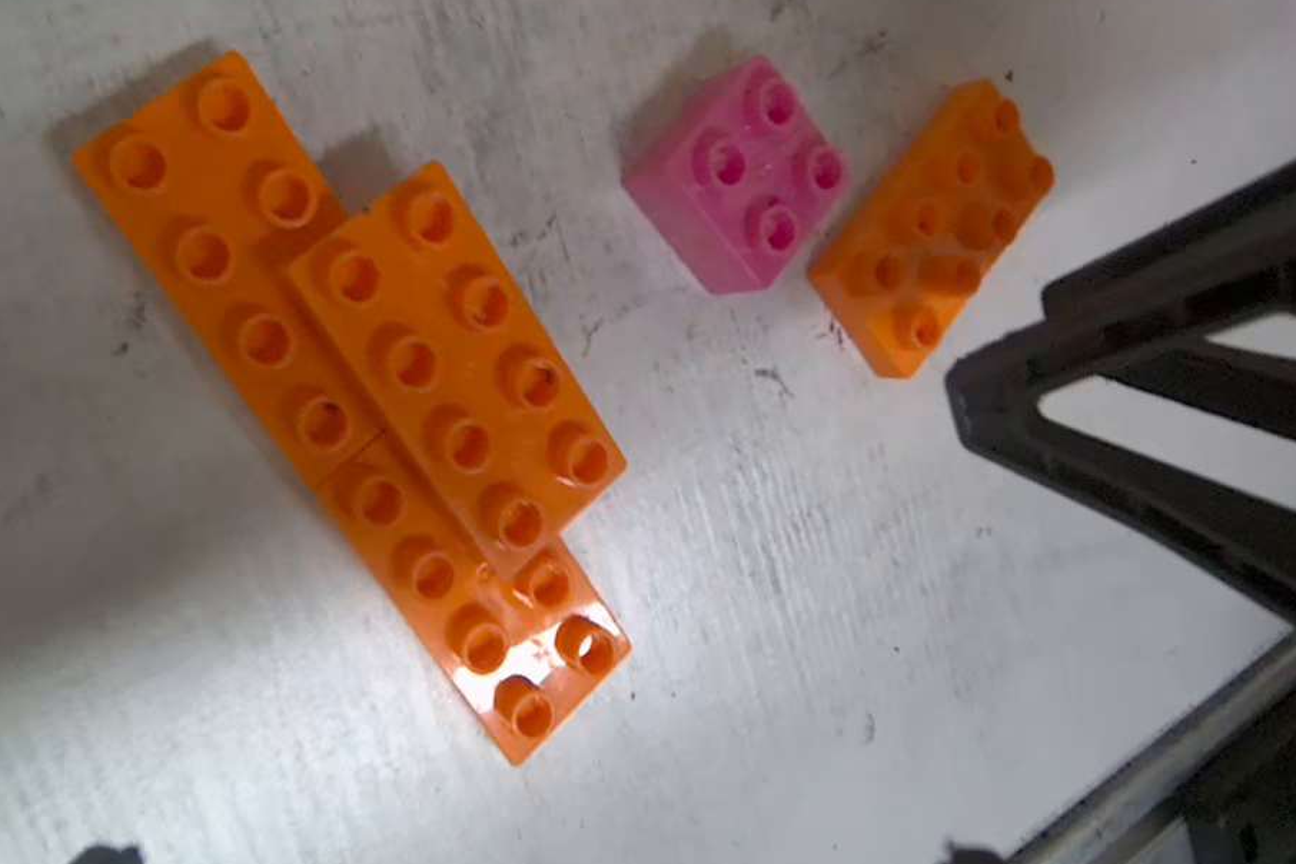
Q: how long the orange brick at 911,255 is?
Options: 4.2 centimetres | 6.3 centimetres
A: 6.3 centimetres
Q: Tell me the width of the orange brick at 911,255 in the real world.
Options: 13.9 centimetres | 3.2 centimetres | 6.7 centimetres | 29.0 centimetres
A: 3.2 centimetres
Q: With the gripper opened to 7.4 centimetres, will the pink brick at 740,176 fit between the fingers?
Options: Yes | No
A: Yes
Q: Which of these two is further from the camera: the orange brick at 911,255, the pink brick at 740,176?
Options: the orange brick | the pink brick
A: the orange brick
